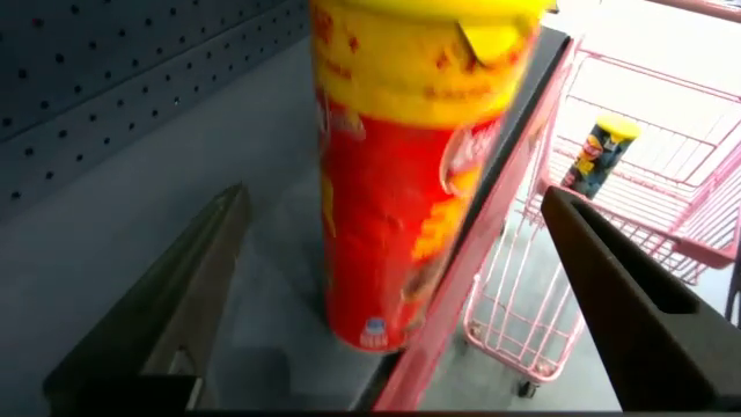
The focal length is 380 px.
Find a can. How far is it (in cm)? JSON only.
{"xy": [600, 156], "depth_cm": 63.0}
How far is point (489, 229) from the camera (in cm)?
31.2
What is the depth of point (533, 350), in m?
1.158
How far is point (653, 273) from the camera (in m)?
0.088
